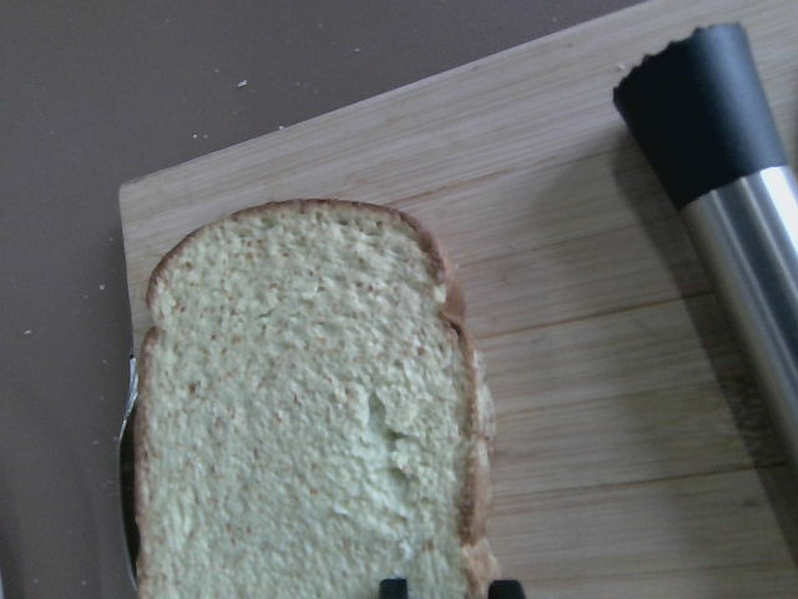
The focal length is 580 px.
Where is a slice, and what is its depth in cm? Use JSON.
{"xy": [299, 412], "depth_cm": 16.8}
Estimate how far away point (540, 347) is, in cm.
16.7
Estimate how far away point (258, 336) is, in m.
0.175
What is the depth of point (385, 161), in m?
0.191
